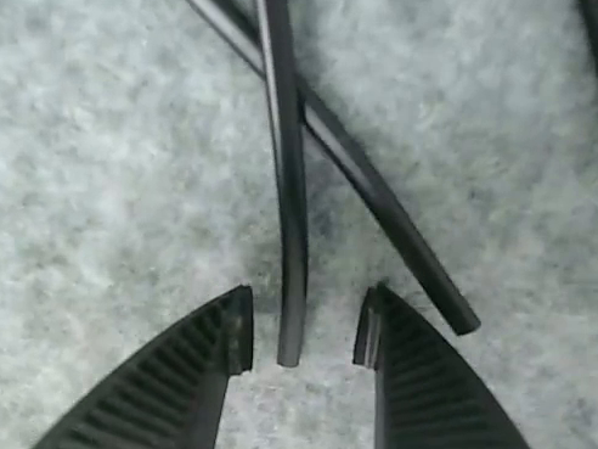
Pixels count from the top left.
Question: which one closer to camera, pixel (238, 431) or pixel (445, 105)?
Answer: pixel (445, 105)

Question: Is pixel (371, 224) less than 290 millimeters from the camera? Yes or no?
Answer: Yes

Question: Tell me the distance between the camera and pixel (116, 236). Use mm. Leave out the unit.
Answer: 122

Question: Between pixel (429, 213) and pixel (20, 351), what's closest to the camera?
Answer: pixel (429, 213)

Question: Say how far pixel (371, 224) is from pixel (429, 213). Use mm. Leave out the unit.
Answer: 12

Question: Find the real distance, not the image one, between pixel (445, 105) and pixel (116, 236). Use mm. Leave out the unit.
Answer: 75

Question: So how far away from us is pixel (528, 35) in this picture in mm? Leave out the unit.
Answer: 98

